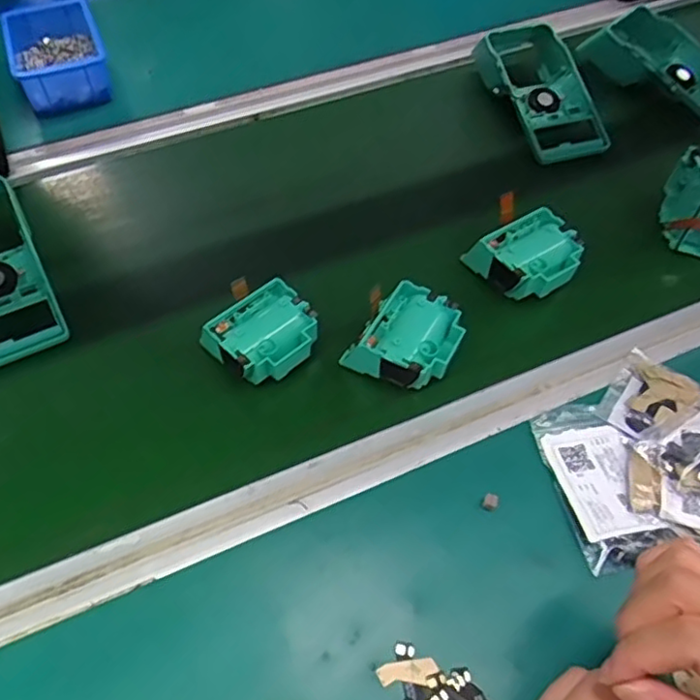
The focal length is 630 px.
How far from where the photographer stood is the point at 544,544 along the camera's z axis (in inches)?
16.31

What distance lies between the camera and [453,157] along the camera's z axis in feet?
2.207

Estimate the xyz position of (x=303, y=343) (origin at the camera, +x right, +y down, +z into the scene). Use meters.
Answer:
(-0.035, -0.005, 0.473)

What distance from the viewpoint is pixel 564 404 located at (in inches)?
18.77

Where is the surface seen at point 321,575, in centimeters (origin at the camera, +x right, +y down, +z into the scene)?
(-1.8, 14.3, 39.7)

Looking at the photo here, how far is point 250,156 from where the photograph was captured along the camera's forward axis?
0.666 m

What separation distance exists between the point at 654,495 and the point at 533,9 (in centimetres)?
89.3

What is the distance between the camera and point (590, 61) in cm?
72.2

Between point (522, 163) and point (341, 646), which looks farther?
point (522, 163)

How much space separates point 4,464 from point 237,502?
0.200 m

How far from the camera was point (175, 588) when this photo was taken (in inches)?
15.40

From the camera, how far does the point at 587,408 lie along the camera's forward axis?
1.558 ft

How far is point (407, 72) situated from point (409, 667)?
647 mm

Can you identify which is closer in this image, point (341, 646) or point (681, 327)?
point (341, 646)

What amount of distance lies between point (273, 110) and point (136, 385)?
0.365 metres

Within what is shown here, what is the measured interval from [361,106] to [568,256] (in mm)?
318

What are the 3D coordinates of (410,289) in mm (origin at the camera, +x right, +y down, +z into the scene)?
(47, -47, 496)

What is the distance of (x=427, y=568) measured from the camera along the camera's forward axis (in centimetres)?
40.4

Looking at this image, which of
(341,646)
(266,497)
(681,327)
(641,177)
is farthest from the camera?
(641,177)

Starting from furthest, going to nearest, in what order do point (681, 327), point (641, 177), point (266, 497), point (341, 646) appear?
point (641, 177), point (681, 327), point (266, 497), point (341, 646)

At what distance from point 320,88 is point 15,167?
0.345 meters

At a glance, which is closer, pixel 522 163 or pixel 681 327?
pixel 681 327

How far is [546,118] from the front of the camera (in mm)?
664
